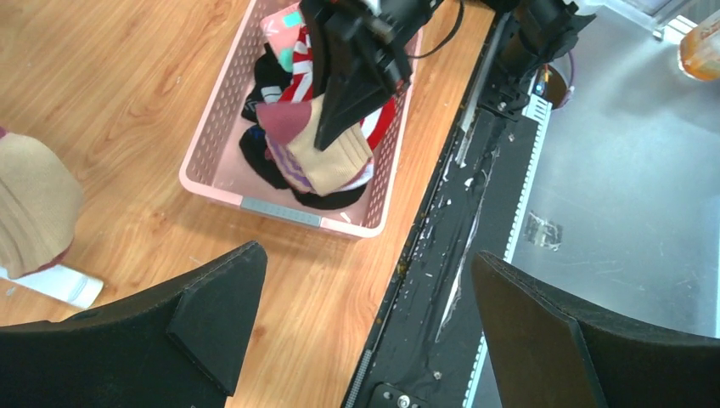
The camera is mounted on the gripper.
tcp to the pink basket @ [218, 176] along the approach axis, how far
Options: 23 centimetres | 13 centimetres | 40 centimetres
23 centimetres
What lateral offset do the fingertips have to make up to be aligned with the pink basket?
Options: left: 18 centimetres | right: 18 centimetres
left: 18 centimetres
